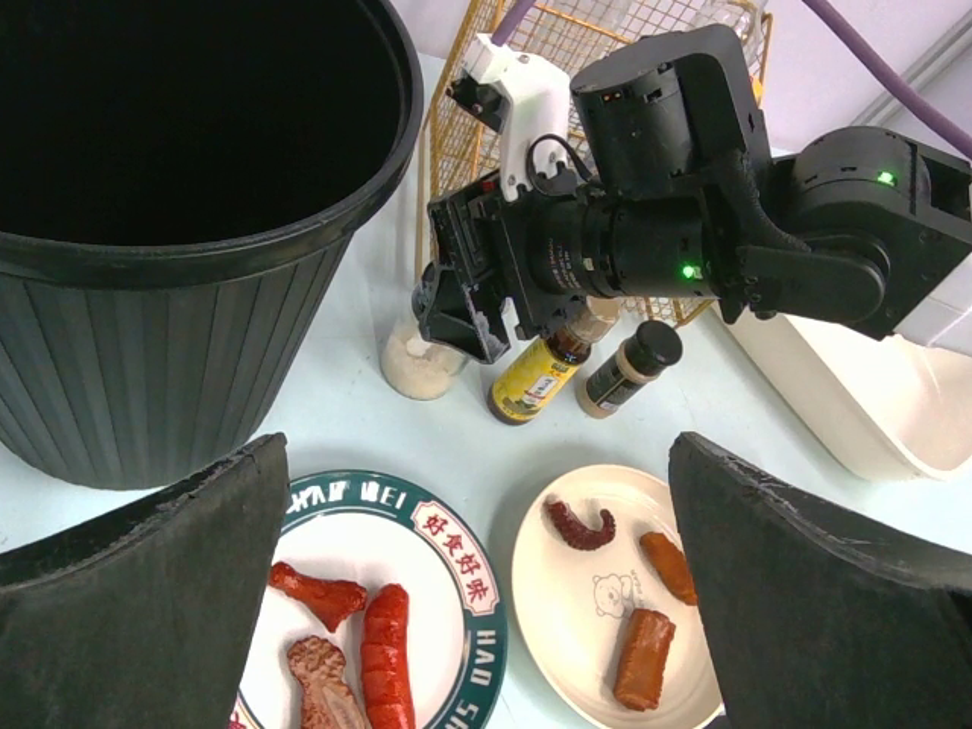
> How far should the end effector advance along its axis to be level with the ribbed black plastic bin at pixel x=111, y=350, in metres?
Around 0.081 m to go.
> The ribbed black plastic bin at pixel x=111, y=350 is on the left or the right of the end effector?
Left.
